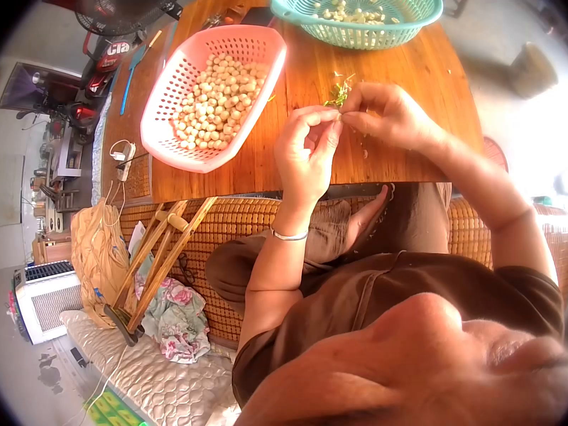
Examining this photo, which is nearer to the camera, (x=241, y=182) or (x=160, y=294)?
(x=241, y=182)

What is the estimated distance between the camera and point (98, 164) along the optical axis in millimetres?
1018

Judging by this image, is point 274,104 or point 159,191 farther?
point 159,191

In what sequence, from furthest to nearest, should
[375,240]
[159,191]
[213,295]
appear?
[213,295] → [375,240] → [159,191]

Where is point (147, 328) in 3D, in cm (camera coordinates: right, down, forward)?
(-61.2, 50.4, 73.2)

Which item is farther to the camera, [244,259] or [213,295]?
[213,295]

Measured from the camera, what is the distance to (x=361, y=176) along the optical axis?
0.304 m

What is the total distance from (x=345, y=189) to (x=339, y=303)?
2.368 feet

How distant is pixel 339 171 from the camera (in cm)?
31.5

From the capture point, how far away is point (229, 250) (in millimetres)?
477

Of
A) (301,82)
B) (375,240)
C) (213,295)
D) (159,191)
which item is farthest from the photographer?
(213,295)

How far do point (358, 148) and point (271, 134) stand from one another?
0.467ft

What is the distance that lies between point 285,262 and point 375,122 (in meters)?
0.255

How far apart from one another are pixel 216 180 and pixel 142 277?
2.305ft

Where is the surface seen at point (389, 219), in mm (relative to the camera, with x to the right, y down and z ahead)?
(247, 13, 472)

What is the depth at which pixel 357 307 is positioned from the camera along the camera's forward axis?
0.267 m

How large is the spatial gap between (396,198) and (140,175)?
1.010 m

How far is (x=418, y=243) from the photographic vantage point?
1.330 ft

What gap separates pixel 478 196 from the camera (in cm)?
21.4

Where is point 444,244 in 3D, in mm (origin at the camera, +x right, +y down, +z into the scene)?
(380, 71, 411)

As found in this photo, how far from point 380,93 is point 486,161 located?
0.175m

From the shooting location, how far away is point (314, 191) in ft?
0.893

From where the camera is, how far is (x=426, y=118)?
0.672 feet
